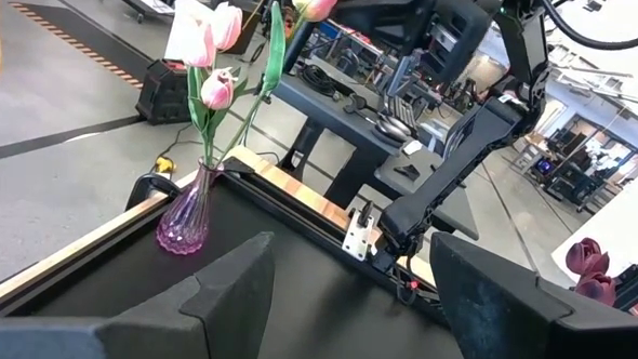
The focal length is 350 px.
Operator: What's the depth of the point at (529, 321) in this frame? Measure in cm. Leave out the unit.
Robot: 6.2
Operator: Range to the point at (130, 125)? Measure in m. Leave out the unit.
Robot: 2.162
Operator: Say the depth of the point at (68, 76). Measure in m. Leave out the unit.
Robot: 2.270
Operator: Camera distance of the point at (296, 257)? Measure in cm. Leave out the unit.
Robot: 62.8
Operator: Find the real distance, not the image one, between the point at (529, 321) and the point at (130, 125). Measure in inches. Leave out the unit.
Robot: 96.2
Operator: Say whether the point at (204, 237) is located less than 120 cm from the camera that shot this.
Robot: Yes.
